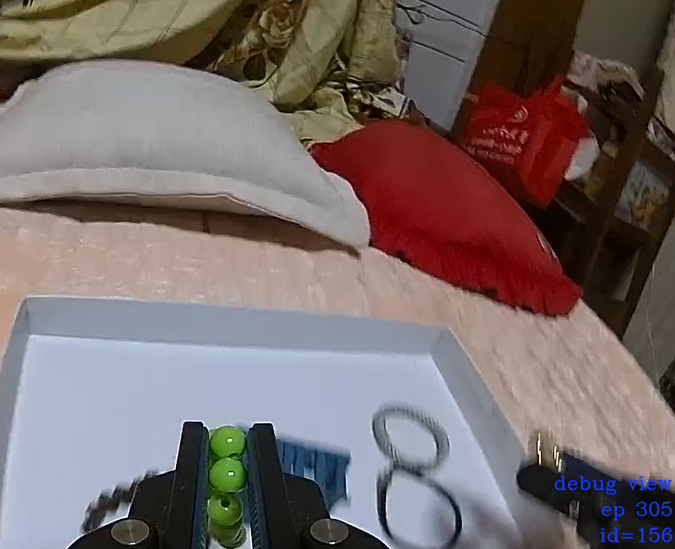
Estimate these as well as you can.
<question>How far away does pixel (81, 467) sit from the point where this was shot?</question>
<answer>22.0 cm</answer>
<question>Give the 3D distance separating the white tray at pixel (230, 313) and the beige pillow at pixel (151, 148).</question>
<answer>18.8 cm</answer>
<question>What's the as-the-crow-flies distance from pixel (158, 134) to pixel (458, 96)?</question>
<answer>115.4 cm</answer>
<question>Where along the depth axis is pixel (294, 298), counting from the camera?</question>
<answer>42.3 cm</answer>
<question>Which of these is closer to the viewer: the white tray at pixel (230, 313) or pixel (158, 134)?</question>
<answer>the white tray at pixel (230, 313)</answer>
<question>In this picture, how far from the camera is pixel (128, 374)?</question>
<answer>28.6 cm</answer>
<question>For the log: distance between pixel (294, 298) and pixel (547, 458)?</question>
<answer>25.8 cm</answer>
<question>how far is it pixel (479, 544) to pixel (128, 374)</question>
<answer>25.9 cm</answer>
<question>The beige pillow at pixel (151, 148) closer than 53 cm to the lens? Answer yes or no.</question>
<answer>yes</answer>
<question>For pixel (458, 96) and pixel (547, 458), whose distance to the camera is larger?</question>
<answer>pixel (458, 96)</answer>
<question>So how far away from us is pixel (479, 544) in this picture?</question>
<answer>27.7 cm</answer>
